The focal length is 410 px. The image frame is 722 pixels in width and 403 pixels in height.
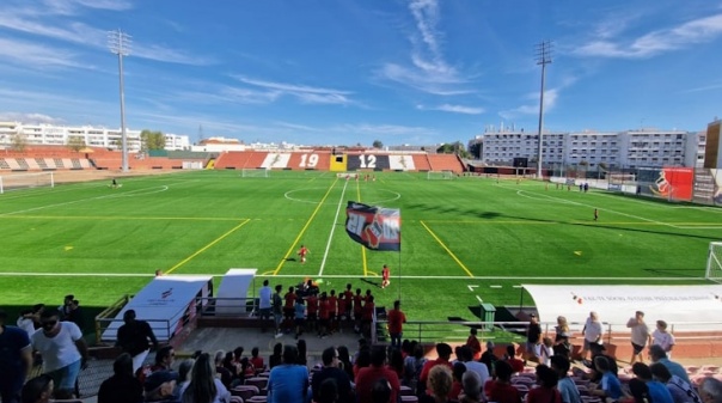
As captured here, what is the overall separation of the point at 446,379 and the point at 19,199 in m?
51.9

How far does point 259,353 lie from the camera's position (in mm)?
11430

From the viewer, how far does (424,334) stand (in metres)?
13.5

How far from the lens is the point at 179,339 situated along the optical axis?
38.7 feet

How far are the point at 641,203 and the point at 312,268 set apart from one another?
42077mm

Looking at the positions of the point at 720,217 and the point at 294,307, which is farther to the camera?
the point at 720,217

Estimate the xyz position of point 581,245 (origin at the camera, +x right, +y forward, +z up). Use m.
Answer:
(13.83, 25.91, -2.77)

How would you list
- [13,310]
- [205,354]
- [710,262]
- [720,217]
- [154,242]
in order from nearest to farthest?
[205,354] → [13,310] → [710,262] → [154,242] → [720,217]

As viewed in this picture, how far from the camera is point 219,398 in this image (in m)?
5.01

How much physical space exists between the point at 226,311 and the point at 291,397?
30.6 feet

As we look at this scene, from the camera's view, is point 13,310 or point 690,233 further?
point 690,233

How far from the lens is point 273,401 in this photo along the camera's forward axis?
5207 mm

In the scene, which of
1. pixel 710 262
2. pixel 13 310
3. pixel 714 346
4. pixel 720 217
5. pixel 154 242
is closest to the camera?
pixel 714 346

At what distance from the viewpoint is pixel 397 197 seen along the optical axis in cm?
4791

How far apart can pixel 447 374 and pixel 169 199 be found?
4458cm

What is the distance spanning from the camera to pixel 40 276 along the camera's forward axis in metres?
18.5

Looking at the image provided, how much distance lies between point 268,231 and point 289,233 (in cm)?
170

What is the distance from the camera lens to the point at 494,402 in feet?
17.2

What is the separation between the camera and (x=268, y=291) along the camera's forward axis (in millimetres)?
12945

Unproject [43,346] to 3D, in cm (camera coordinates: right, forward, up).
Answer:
(-492, 640, -224)

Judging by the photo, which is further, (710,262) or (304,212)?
(304,212)

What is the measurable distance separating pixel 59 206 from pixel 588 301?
4243cm

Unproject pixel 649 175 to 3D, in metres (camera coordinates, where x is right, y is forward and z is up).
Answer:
(38.51, 55.09, 3.51)
